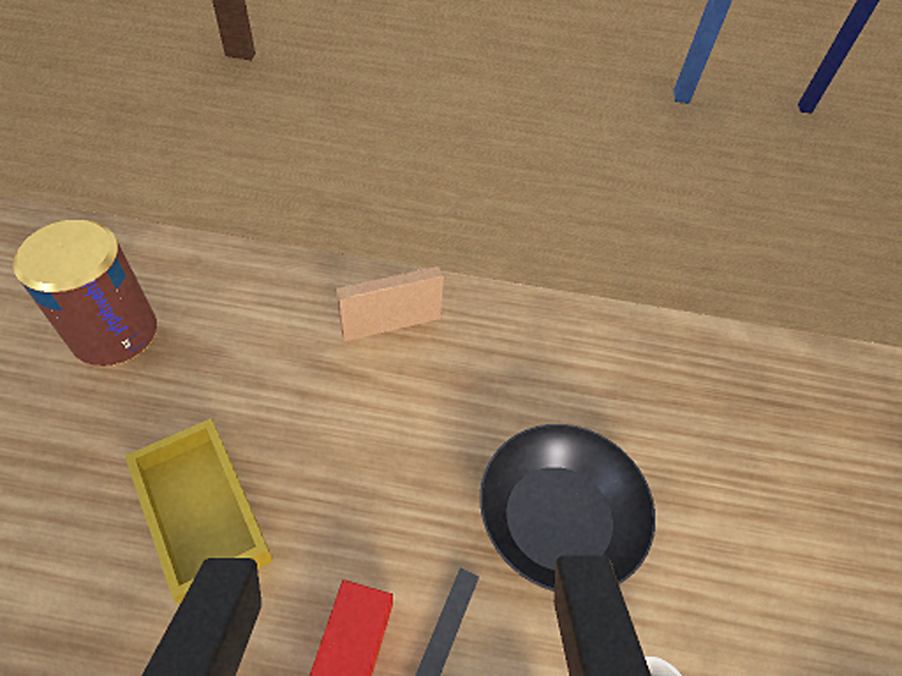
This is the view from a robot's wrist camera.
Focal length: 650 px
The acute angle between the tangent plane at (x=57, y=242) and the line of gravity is 90°.
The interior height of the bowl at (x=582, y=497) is 3.0 cm.
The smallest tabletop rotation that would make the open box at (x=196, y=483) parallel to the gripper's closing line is 60°.
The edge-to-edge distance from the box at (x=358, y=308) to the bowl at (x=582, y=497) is 14.9 cm.
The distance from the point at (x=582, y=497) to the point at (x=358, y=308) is 24.4 cm.
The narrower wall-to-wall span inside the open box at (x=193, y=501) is 5.4 cm.
